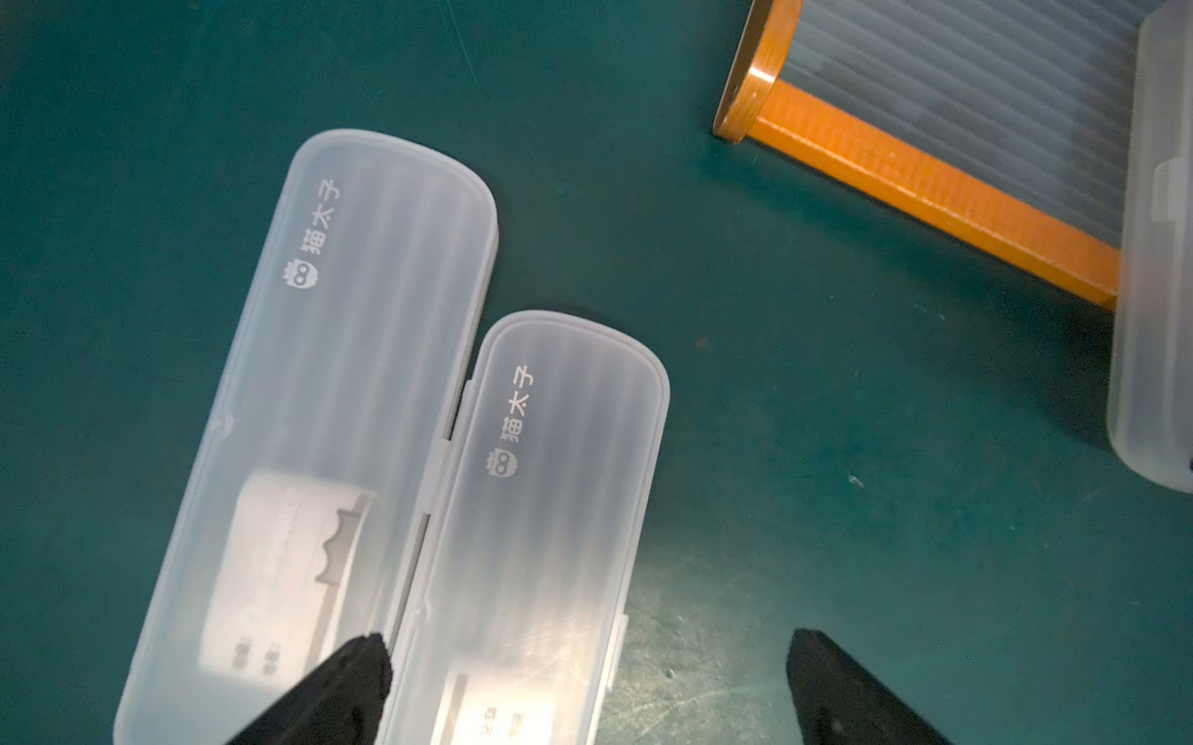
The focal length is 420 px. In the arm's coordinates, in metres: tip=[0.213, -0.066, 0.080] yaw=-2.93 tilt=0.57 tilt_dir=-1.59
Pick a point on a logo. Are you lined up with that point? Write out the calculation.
Logo: pixel (503, 461)
Where the gripper would land: (569, 556)
Offset right in the picture ~ -0.025 m
Offset up in the picture ~ 0.033 m
Picture right, in the arm's axes = (cos(yaw), sin(yaw)) = (cos(-2.93), sin(-2.93)) = (-0.978, -0.210)
Picture up, in the arm's axes = (-sin(yaw), cos(yaw)) = (0.210, -0.978)
Move = offset right * picture right + offset up * picture up = -0.025 * (-0.978, -0.210) + 0.033 * (0.210, -0.978) = (0.031, -0.027) m
New position = tip + move = (0.213, -0.066) + (0.031, -0.027) = (0.244, -0.093) m
Distance to move = sqrt(0.031**2 + (-0.027)**2) = 0.041 m
Lined up (within 0.02 m)? 0.041 >= 0.02, so no
